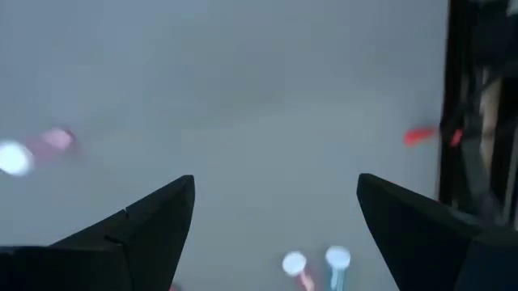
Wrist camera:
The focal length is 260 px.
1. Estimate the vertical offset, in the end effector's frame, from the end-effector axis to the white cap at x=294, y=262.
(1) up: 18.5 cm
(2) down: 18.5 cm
2
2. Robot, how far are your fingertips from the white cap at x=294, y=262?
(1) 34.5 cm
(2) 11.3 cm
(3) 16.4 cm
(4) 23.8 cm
4
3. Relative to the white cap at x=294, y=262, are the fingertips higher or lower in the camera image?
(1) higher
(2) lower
1
